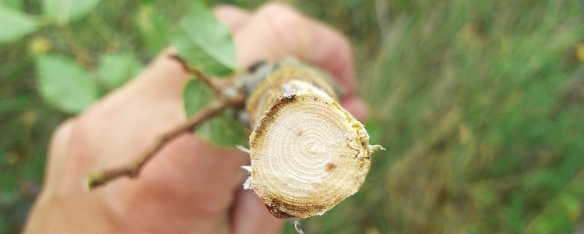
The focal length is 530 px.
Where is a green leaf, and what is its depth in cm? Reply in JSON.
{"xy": [216, 125], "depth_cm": 15.7}
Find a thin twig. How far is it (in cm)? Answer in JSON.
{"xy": [161, 143], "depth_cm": 14.6}
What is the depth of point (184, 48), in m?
0.158
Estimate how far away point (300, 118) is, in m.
0.109
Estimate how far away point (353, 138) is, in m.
0.108
